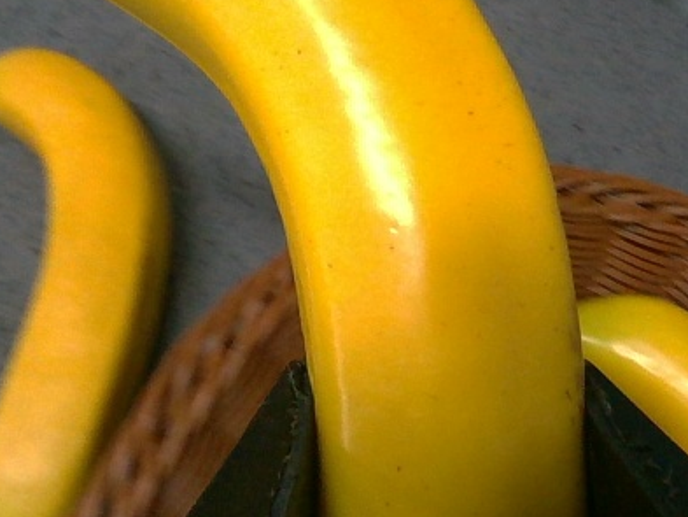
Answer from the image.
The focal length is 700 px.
- Which of pixel (601, 21) and pixel (662, 472) is the camera farther from? Tell me briefly.
- Of the pair pixel (601, 21) and pixel (662, 472), the one farther out is pixel (601, 21).
- For the log: distance between pixel (324, 460) and pixel (419, 498)? Report lengths in centimeters. Tell me briefly.
- The straight-line distance between pixel (324, 460) and pixel (419, 498) is 1.3cm.
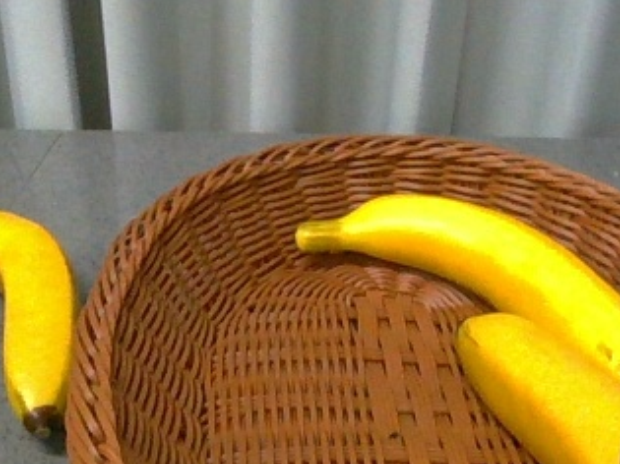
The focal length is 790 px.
- Which of pixel (304, 130) and pixel (453, 350) is the camera farther from? Tell me briefly.
- Of the pair pixel (304, 130) and pixel (453, 350), the one farther out is pixel (304, 130).
- For the log: distance between pixel (341, 181) and pixel (28, 291)? Report lengths in centimeters. Tell me briefly.
- The straight-line distance between pixel (341, 181) and pixel (28, 291) is 17.6cm.
